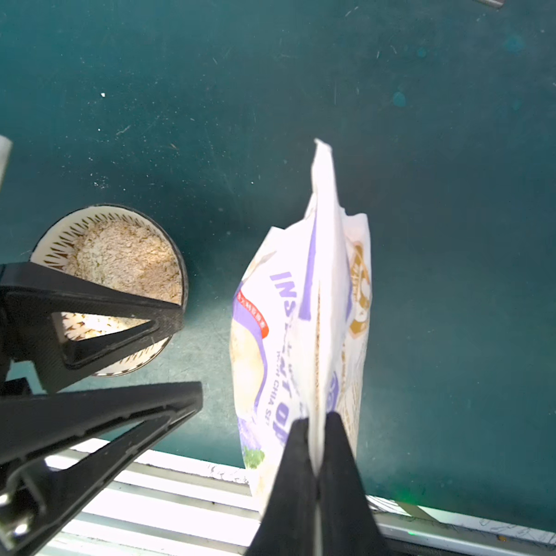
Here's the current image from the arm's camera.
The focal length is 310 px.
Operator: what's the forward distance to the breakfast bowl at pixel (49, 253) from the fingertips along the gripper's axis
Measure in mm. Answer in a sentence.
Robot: Depth-wise, along the approach, the breakfast bowl at pixel (49, 253) lies in front of the fingers by 144 millimeters.
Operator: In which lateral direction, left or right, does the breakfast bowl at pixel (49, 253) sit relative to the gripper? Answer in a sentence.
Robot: To bring the tool in line with the breakfast bowl at pixel (49, 253), nudge it left.
